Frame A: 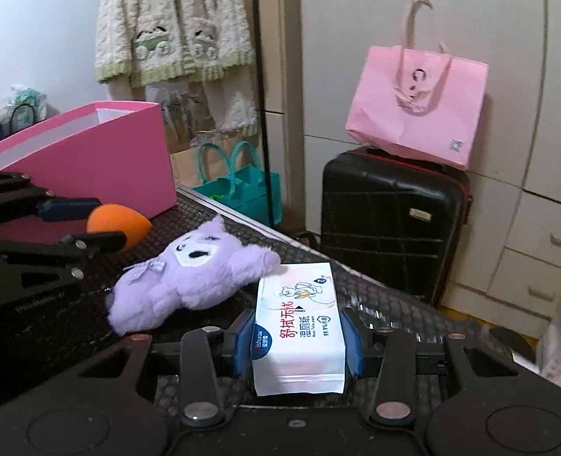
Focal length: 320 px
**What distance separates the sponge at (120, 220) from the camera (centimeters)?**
Around 22.5 cm

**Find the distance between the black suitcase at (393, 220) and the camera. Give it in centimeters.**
Around 72.1 cm

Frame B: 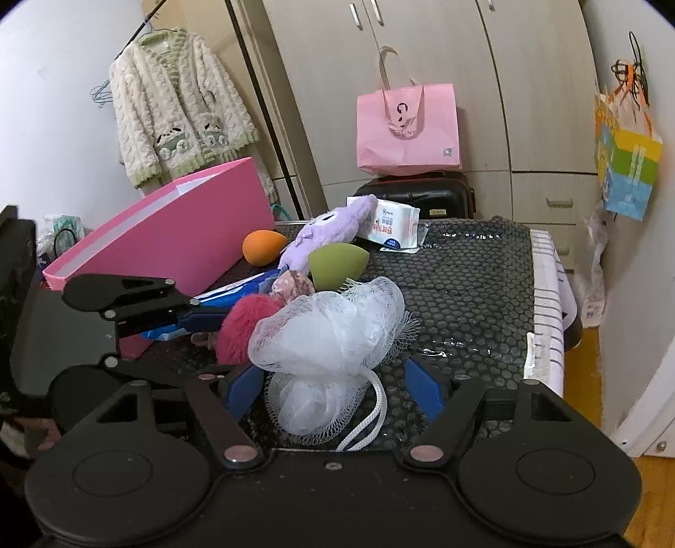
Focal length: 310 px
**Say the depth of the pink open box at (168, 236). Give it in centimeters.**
Around 29.3 cm

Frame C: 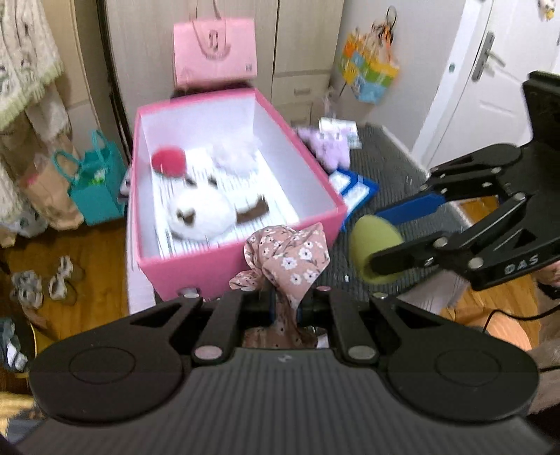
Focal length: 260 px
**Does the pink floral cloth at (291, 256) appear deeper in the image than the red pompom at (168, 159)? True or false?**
False

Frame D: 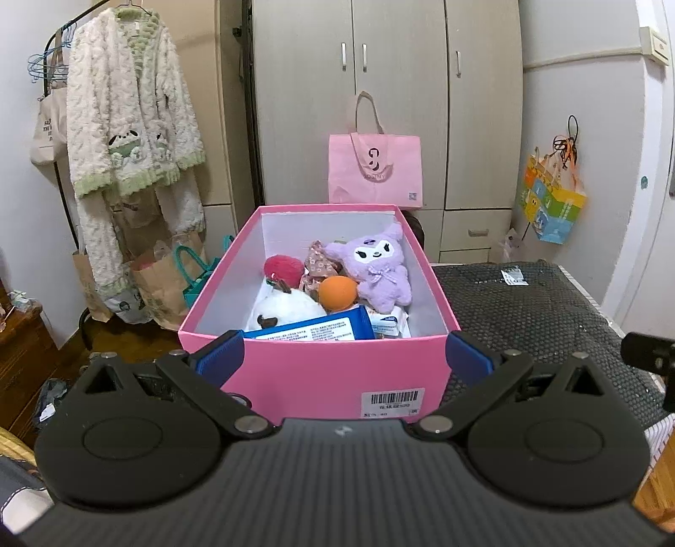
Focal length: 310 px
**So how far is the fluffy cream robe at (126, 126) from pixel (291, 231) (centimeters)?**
Around 71.9 cm

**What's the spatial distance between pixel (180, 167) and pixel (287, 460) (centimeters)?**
Around 117.5 cm

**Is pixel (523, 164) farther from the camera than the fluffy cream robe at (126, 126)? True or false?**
True

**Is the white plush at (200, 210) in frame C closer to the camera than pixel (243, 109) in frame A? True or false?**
True

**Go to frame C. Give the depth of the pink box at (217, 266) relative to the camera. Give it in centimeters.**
Around 22.9 cm

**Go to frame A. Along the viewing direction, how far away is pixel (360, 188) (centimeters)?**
Around 75.1 cm

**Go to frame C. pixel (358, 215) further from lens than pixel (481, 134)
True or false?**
False

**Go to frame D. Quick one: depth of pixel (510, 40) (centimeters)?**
Around 88.7 cm

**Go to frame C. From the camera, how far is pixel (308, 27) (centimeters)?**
Around 98.2 cm

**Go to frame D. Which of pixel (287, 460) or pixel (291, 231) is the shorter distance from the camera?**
Pixel (287, 460)

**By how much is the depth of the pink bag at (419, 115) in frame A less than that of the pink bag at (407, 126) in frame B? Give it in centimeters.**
13.1 cm

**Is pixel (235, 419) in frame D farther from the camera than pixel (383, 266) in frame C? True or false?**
False

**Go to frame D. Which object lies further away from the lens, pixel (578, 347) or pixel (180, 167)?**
Pixel (180, 167)

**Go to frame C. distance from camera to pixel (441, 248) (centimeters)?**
Around 13.0 cm

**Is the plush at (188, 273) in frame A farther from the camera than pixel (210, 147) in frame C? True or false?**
False

